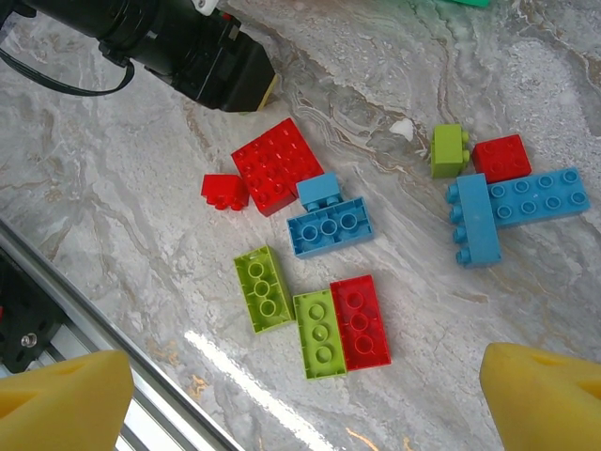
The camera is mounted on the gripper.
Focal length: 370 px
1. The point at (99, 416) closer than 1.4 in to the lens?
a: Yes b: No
b: No
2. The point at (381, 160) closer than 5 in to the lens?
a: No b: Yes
a: No
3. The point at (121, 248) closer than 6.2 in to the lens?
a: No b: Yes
a: No
